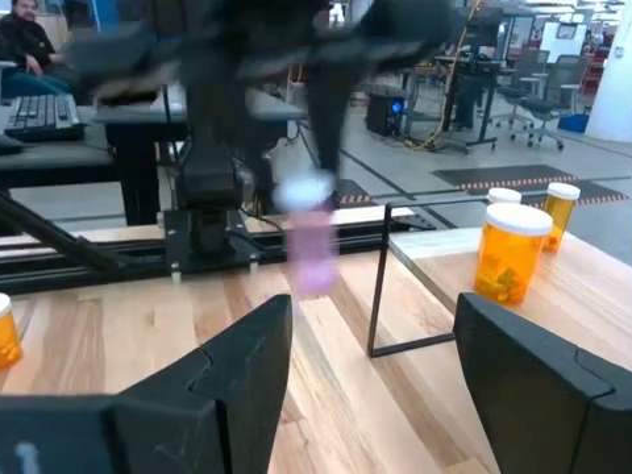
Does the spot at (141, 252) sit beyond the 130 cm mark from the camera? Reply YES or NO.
NO

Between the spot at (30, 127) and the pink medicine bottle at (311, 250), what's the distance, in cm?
104.1

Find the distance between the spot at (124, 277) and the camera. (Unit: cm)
59.0

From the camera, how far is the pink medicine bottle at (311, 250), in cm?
22.1

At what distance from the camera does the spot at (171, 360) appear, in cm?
45.9

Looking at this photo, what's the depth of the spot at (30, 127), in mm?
994

